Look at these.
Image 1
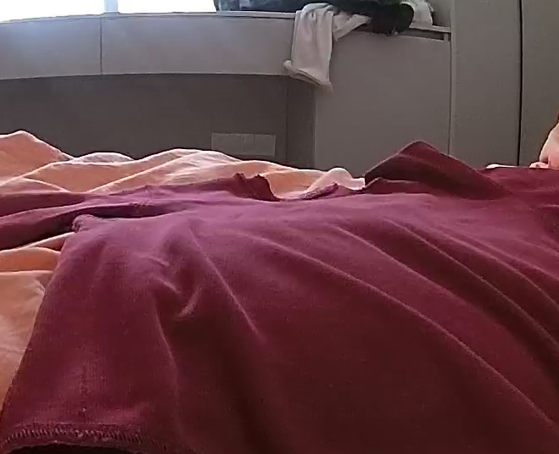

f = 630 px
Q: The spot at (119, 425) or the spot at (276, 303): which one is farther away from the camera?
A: the spot at (276, 303)
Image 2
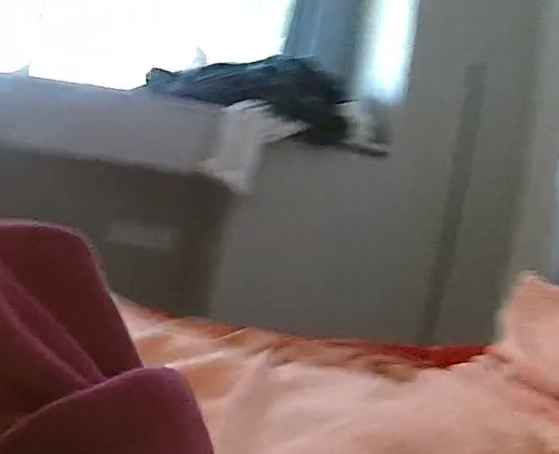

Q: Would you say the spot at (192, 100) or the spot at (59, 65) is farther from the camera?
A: the spot at (59, 65)
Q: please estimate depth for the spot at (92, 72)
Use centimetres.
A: 239.5 cm
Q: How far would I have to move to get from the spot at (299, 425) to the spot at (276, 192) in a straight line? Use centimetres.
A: 137.7 cm
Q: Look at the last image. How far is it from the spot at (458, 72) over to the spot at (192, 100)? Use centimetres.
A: 88.5 cm
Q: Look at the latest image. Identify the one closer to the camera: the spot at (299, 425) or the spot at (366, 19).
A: the spot at (299, 425)
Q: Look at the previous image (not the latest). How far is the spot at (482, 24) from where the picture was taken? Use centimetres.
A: 206.0 cm
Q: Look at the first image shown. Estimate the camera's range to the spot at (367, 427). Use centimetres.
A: 23.6 cm
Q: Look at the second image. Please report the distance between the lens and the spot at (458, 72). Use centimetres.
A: 203.6 cm
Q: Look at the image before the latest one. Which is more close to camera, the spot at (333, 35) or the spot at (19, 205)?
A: the spot at (19, 205)
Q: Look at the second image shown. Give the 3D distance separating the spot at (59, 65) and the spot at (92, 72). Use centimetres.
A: 13.4 cm
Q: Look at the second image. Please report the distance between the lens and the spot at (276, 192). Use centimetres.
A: 187.4 cm
